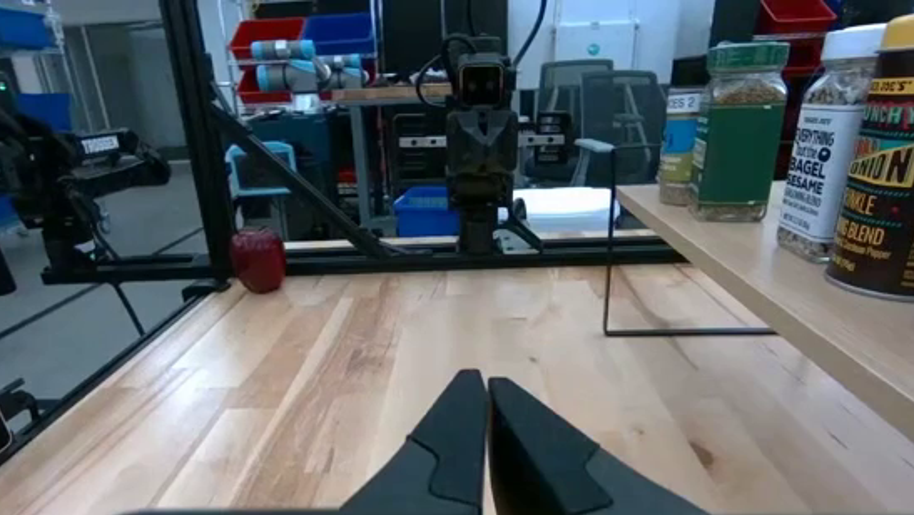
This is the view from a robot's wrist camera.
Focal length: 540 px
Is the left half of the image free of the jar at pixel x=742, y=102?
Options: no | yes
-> yes
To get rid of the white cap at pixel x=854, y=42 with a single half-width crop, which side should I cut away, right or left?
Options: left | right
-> right
